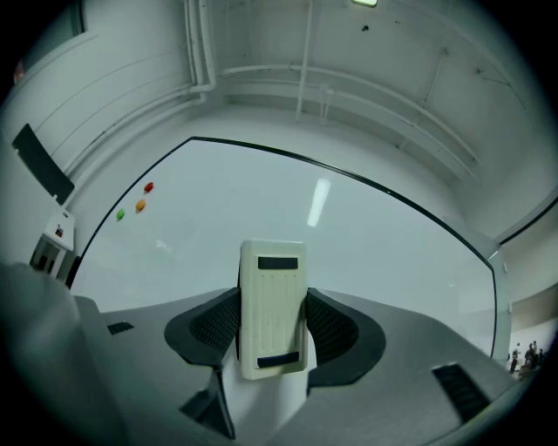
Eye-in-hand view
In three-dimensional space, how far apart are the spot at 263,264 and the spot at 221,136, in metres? About 1.34 m.
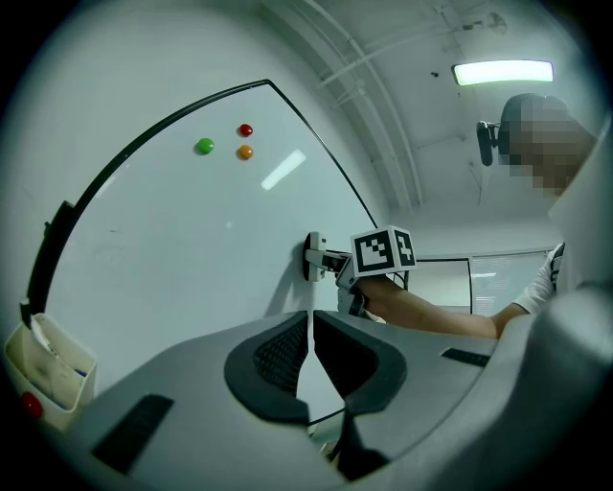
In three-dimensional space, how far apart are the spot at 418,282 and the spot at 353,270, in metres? About 2.70 m.
